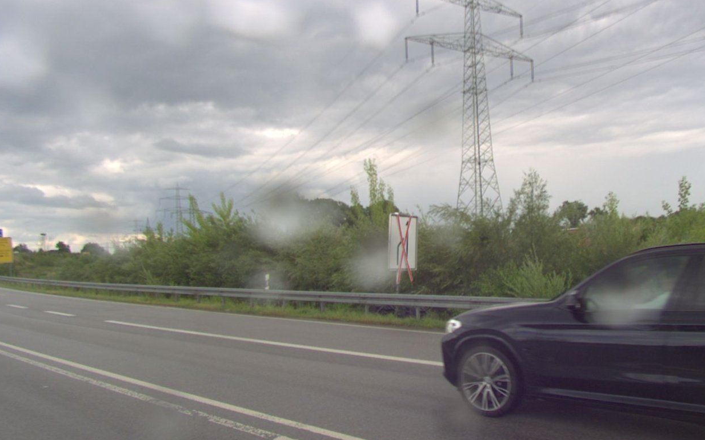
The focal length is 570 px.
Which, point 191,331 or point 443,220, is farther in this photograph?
point 443,220

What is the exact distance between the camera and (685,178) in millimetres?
17160

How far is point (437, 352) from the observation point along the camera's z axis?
10.3m

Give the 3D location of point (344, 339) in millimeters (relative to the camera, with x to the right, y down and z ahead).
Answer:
(-171, 2558, 12468)

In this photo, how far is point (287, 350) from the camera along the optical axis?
10964mm

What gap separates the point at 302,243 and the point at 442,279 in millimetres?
14591

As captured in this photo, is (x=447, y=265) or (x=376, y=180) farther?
(x=376, y=180)

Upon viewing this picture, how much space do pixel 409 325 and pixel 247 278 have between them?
584 inches

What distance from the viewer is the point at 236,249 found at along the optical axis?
32.0 m

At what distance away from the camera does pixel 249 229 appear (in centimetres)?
3060

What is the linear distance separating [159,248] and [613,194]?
90.2ft

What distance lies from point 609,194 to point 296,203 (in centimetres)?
1699

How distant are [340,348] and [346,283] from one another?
899 cm

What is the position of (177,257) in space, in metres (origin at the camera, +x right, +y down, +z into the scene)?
(-10.81, 2.33, 37.01)

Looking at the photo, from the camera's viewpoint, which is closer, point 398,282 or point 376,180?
point 398,282

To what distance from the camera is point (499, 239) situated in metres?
16.7

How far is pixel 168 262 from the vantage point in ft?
113

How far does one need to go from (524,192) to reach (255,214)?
16.0 m

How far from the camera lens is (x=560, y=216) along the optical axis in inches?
738

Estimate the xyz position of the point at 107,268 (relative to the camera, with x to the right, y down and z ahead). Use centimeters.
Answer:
(-1677, 335, 4156)

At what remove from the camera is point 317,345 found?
453 inches

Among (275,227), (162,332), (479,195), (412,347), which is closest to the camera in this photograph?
(412,347)

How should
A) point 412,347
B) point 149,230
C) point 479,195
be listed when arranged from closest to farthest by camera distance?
point 412,347 → point 479,195 → point 149,230
